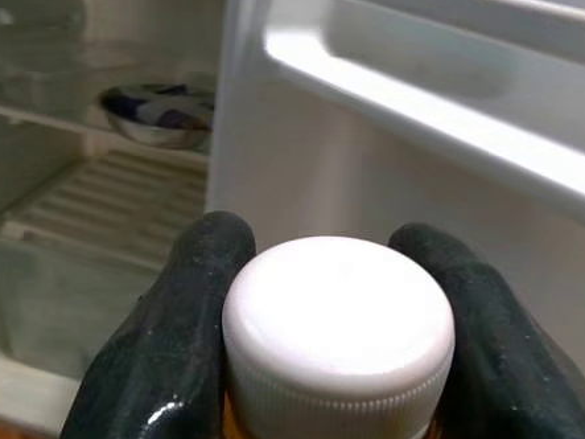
Tell me how far it is between the surface at [555, 150] and the ribbed white screw cap at [338, 345]. Use centimetres. A rough figure will do. Write numbers in words.
Answer: Fifteen centimetres
What's the camera's distance to the ribbed white screw cap at [338, 345] (centimetres)? A rough figure will do. Write numbers in words.
Answer: Six centimetres
distance from the surface at [419, 284] to the surface at [95, 369] (centimetres)? A rough figure will do. Write numbers in words.
Answer: Four centimetres
Which would the camera see as farther away: the surface at [161, 101] or the surface at [555, 150]?
Answer: The surface at [161, 101]
I want to know how far the surface at [95, 369] is from the camera. Use centimetres. A rough figure will do. Write numbers in words.
Answer: Six centimetres
I'd like the distance from the camera to the surface at [77, 246]. Use centimetres. A rough figure will do. Write numbers in words.
Answer: Sixty-six centimetres
At what distance from the camera does the surface at [551, 205] appear (centimetres)? A rough figure will do. Write numbers in words.
Answer: Eighteen centimetres
